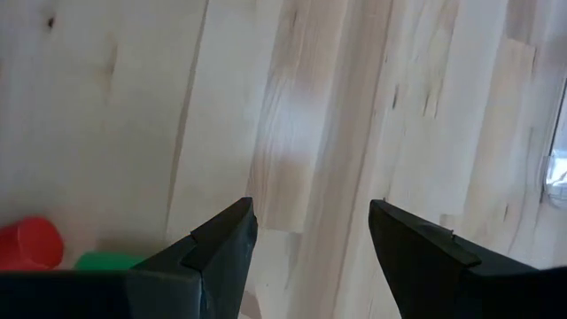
If you cut the photo in half but wanted to keep the red cylinder at (27, 244), which half would you keep, left or right?

Left

Would moving the gripper left in the camera's view bring it closer to the red cylinder at (27, 244)?

Yes

